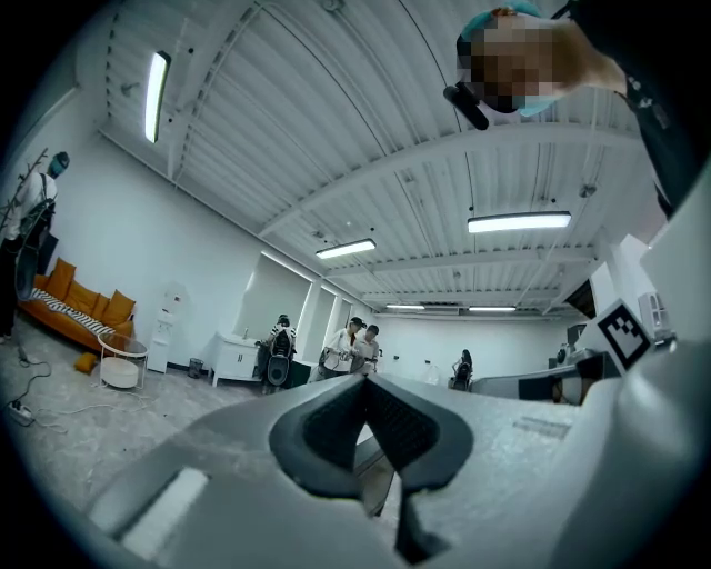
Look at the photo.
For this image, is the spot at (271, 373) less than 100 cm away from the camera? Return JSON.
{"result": false}
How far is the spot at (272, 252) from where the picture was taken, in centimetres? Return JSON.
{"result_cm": 326.4}
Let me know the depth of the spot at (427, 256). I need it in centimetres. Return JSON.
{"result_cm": 276.2}
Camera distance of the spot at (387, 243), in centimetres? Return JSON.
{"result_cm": 270.1}
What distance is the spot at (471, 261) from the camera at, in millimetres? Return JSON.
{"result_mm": 2315}
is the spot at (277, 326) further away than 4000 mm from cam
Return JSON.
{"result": false}
